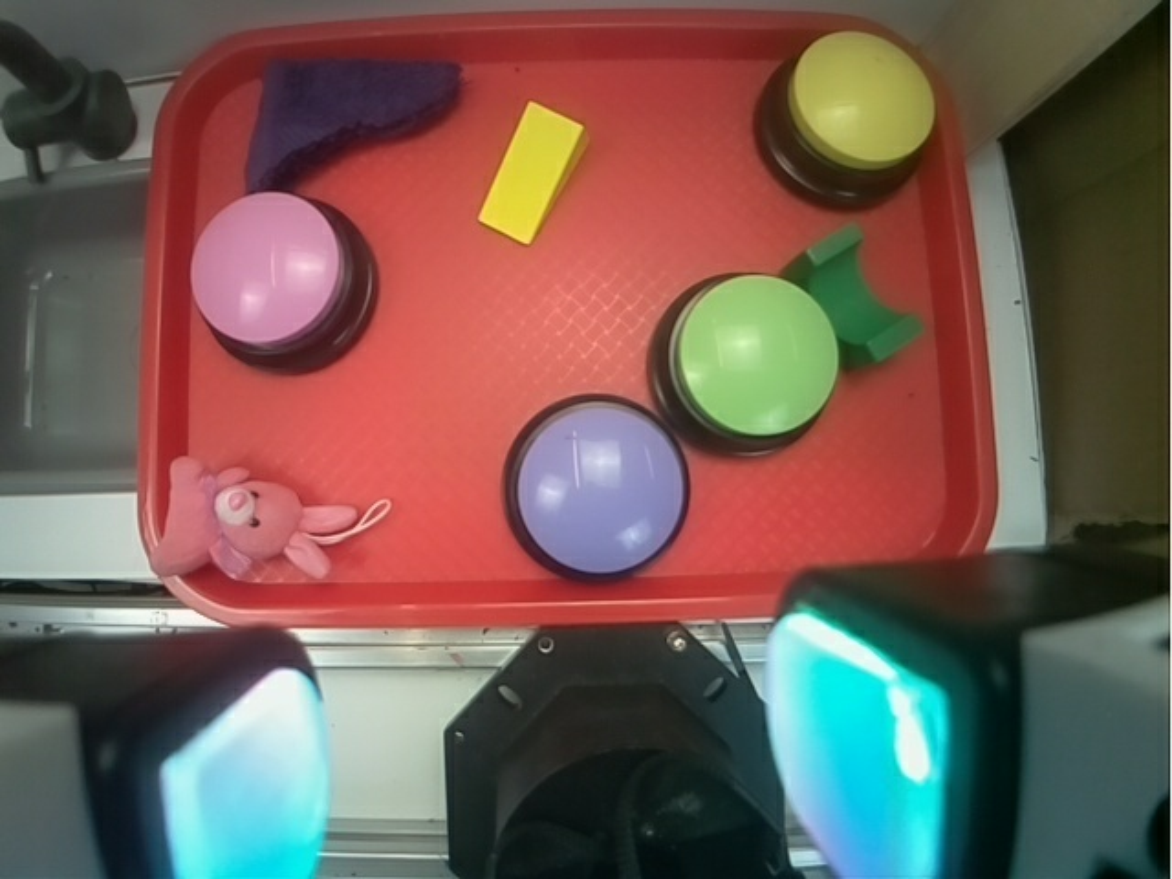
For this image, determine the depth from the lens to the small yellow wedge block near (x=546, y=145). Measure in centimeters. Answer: Roughly 28.5cm.
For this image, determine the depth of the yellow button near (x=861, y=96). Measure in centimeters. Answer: Roughly 26.7cm.
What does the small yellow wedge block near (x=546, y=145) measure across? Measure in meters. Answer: Roughly 0.031m.
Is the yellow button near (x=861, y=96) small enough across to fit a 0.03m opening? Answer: No.
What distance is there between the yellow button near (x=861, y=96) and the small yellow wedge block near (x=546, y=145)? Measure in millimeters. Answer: Roughly 149mm.
